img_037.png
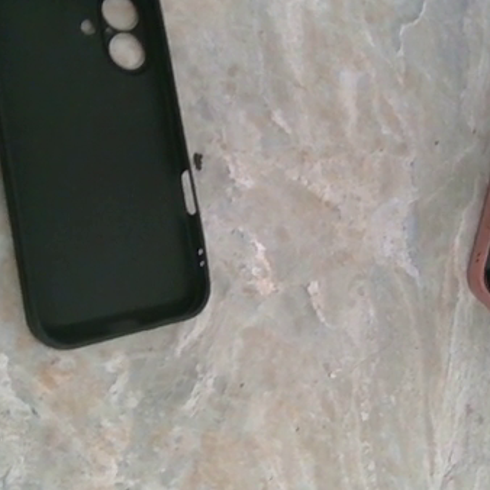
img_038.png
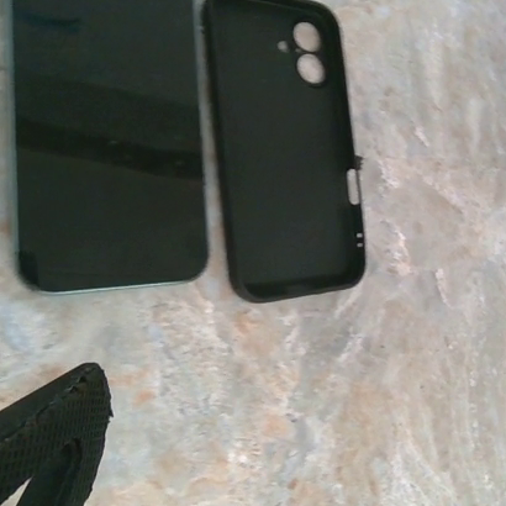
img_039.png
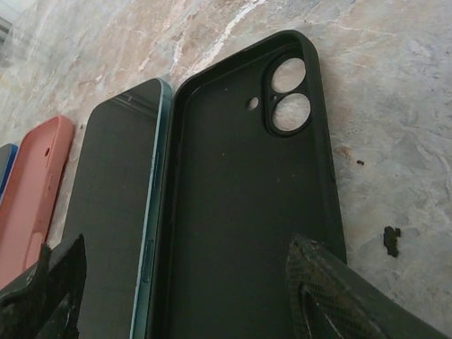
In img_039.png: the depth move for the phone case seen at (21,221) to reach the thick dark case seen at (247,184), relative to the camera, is closer
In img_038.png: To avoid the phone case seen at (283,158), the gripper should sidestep right.
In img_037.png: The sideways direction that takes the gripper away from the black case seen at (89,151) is right.
